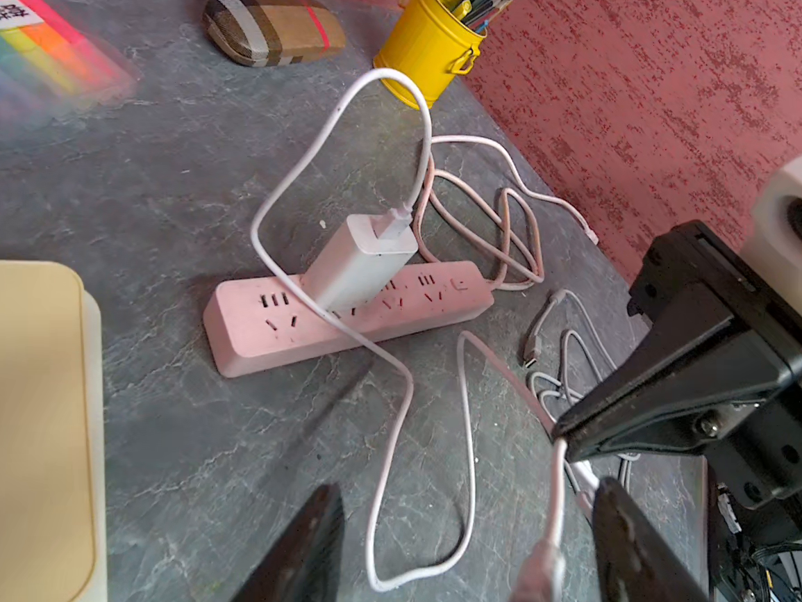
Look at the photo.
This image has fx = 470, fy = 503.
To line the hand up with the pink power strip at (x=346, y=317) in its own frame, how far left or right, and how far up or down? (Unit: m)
Left: 0.076 m, then down: 0.087 m.
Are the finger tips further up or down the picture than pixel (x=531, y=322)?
Down.
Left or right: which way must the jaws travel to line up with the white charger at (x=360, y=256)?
Left.
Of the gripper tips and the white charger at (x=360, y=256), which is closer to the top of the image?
The white charger at (x=360, y=256).
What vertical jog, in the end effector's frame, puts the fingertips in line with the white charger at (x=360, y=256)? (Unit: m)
Down: 0.036 m.
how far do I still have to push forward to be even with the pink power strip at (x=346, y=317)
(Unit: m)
0.179 m.
